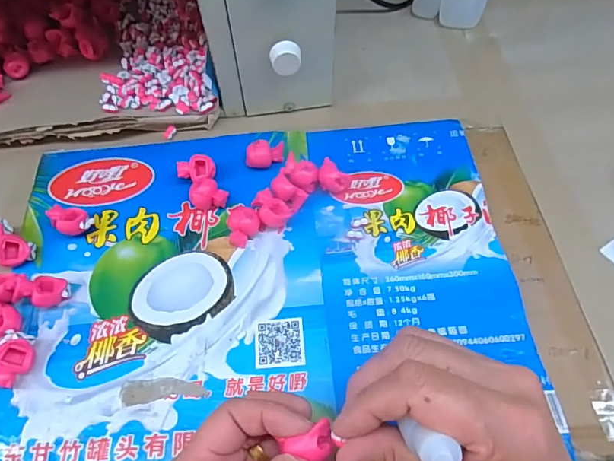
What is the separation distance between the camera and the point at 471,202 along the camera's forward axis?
0.373 metres

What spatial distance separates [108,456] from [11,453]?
0.216ft

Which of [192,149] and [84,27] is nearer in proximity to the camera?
[192,149]

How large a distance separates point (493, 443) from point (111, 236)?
0.318 m

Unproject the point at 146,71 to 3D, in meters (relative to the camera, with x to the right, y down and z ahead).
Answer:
(-0.162, -0.159, 0.437)

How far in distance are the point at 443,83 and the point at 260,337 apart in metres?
0.318

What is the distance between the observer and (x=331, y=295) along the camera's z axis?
0.335 m

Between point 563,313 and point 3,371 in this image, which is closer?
point 3,371

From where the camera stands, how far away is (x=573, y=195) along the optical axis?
0.383m

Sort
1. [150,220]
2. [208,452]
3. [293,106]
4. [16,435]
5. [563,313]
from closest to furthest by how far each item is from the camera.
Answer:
[208,452], [16,435], [563,313], [150,220], [293,106]

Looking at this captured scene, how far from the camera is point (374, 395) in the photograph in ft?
0.613

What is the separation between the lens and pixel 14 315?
31.0 centimetres

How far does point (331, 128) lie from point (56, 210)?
0.841 ft

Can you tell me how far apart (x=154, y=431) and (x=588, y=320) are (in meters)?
0.314

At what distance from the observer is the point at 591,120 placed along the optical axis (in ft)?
1.393

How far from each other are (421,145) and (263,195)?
15.7 centimetres

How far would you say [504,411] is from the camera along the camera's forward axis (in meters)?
0.168

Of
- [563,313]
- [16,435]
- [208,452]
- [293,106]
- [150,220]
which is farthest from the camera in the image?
[293,106]

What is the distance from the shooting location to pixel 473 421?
0.547ft

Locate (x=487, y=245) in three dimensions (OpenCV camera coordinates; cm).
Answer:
(14.2, 1.2, 35.3)

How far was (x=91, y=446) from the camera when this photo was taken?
0.280 meters

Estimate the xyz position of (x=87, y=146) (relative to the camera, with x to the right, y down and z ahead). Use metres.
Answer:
(-0.214, -0.082, 0.417)

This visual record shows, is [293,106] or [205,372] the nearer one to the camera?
[205,372]
